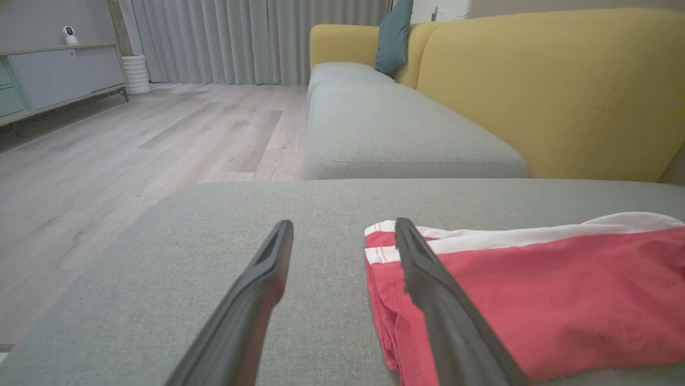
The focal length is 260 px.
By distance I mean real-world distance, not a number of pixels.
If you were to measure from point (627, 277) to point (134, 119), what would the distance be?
8.448 ft

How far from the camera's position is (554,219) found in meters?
0.33

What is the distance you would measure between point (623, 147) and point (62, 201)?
1789mm

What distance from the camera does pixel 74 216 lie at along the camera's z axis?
0.91m

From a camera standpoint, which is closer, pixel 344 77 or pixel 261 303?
pixel 261 303

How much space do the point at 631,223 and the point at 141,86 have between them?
11.712 ft

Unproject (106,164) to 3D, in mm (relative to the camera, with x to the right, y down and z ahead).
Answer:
(-1186, -200, 1267)

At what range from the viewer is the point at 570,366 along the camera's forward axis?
0.17 meters

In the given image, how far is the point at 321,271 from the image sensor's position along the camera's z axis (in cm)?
25.1

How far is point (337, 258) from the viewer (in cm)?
26.5

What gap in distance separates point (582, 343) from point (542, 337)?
26 millimetres

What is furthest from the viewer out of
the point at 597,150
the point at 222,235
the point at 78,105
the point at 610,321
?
the point at 78,105

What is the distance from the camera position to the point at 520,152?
714mm

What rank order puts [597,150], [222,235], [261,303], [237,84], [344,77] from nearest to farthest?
[261,303] → [222,235] → [597,150] → [344,77] → [237,84]

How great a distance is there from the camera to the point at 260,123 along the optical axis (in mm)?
1931

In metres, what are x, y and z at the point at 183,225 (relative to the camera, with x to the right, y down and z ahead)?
(-0.196, 0.026, 0.319)

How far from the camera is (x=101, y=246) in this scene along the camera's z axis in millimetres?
785

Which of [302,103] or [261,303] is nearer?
[261,303]

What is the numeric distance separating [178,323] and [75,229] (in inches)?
39.69

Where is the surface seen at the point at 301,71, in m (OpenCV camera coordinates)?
(-0.536, -1.737, 3.386)

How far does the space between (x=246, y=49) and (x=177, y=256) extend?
12.007 ft

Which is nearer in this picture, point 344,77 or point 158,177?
point 158,177

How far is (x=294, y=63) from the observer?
3333 millimetres
